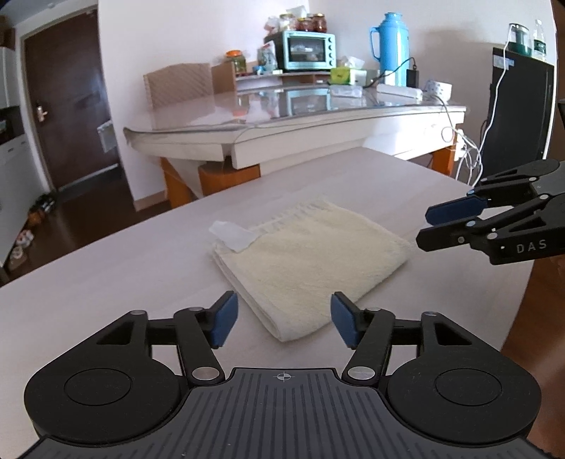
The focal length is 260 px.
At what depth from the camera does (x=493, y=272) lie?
0.203m

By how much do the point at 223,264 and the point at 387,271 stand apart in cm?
14.8

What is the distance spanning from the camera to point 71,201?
211.5cm

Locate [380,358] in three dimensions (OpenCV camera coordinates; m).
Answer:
(0.028, 0.036, 0.065)

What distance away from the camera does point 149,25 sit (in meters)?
1.130

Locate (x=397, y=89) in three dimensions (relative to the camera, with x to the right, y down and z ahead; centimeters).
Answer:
(38.2, -47.6, 72.0)

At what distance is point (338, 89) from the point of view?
59.9 cm

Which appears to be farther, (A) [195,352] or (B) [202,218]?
(B) [202,218]

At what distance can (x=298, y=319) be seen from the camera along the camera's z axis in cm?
18.5

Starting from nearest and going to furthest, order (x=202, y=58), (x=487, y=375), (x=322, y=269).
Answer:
(x=487, y=375) → (x=322, y=269) → (x=202, y=58)

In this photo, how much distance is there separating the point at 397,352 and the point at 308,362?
63 mm

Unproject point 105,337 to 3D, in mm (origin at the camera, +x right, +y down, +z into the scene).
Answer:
(-57, 34, 66)

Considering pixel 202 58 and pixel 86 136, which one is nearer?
pixel 202 58

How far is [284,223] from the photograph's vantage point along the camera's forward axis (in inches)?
10.93

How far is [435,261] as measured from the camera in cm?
22.7

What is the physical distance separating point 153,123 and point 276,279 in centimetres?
47.7

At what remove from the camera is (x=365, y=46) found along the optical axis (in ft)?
4.544

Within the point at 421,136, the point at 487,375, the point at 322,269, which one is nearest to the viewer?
the point at 487,375

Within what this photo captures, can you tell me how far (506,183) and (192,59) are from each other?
1853mm

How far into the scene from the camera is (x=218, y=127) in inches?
14.00

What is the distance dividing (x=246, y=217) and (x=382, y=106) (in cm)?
40.2

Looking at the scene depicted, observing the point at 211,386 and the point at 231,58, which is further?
the point at 231,58

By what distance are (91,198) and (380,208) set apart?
8.828ft
